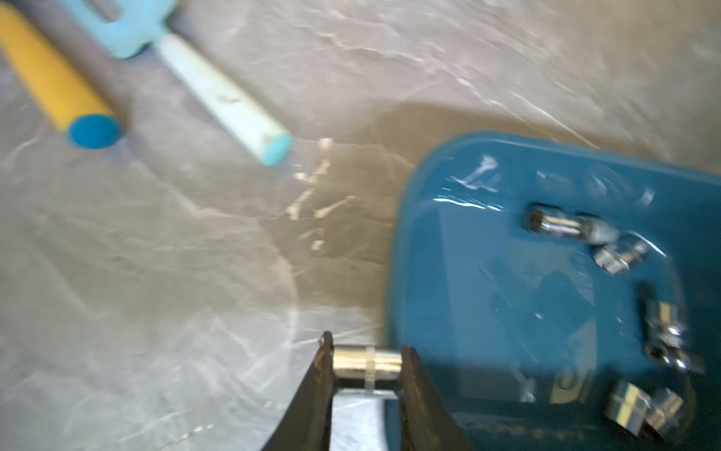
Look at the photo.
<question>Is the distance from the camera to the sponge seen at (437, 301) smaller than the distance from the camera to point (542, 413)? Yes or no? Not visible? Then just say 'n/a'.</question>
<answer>n/a</answer>
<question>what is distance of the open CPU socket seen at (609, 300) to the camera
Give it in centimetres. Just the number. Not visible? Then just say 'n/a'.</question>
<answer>n/a</answer>
<question>From this vantage point, how far off is the socket seen at (367, 361)? Give it in centimetres. Just the number. Not visible? Then just say 'n/a'.</question>
<answer>8.1</answer>
